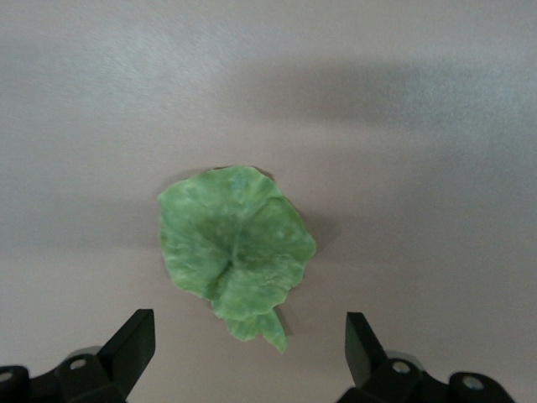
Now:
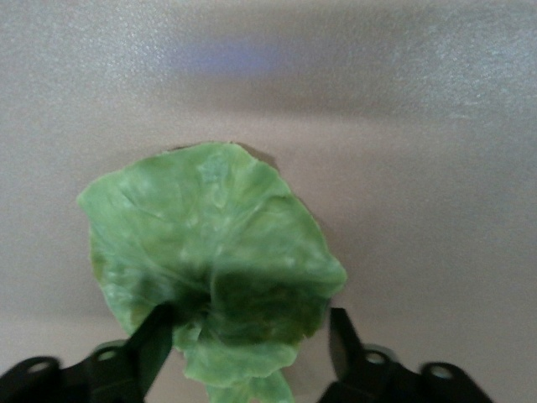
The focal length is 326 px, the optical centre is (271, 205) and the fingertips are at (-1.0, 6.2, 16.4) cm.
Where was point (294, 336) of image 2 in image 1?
[284, 284]
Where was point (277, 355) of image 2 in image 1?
[274, 296]
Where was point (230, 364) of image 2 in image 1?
[244, 305]
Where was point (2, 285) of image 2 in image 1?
[100, 251]
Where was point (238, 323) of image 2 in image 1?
[250, 276]
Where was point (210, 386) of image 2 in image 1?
[230, 320]
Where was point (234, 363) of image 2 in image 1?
[247, 304]
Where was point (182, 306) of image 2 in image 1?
[214, 265]
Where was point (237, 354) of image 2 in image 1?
[249, 297]
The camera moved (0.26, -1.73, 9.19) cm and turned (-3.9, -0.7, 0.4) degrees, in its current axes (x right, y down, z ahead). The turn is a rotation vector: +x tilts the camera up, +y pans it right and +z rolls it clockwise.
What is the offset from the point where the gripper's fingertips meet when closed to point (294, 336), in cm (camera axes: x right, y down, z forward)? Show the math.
Same point in image 1: (284, 284)
Lens distortion: small
With the camera's turn undone = (284, 284) rotated by (3.9, 0.7, -0.4) degrees = (288, 261)
Disparity in y = 261 - 336 = -75 px
Pixels from centre = 261 - 205 = 56 px
Depth = (focal length × move down - pixels from centre × move ahead) / disparity = (326 × (-1.73) - 56 × 9.19) / (-75) = (-563.98 - 514.64) / (-75) = -1078.62 / (-75) = 14.4 cm
Right of the camera = (x - centre x) × depth / focal length = (294 - 271) × 14.4 / 326 = 1.0 cm
Down from the camera = (y - centre y) × depth / focal length = (336 - 205) × 14.4 / 326 = 5.8 cm
From the fingertips = (right, down, depth) - fingertips = (1.0, 5.8, 14.4) - (-1.0, 6.2, 16.4) = (2.0, -0.4, -2.0) cm
Between the fingers? maybe
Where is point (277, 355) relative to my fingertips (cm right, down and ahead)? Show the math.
Same point in image 1: (274, 296)
Lens distortion: small
With the camera's turn undone = (274, 296) rotated by (3.9, 0.7, -0.4) degrees = (278, 272)
Disparity in y = 272 - 355 = -83 px
Pixels from centre = 272 - 205 = 67 px
Depth = (focal length × move down - pixels from centre × move ahead) / disparity = (326 × (-1.73) - 67 × 9.19) / (-83) = (-563.98 - 615.73) / (-83) = -1179.71 / (-83) = 14.2 cm
Right of the camera = (x - centre x) × depth / focal length = (277 - 271) × 14.2 / 326 = 0.3 cm
Down from the camera = (y - centre y) × depth / focal length = (355 - 205) × 14.2 / 326 = 6.5 cm
From the fingertips = (right, down, depth) - fingertips = (0.3, 6.5, 14.2) - (-1.0, 6.2, 16.4) = (1.3, 0.3, -2.2) cm
Between the fingers? yes
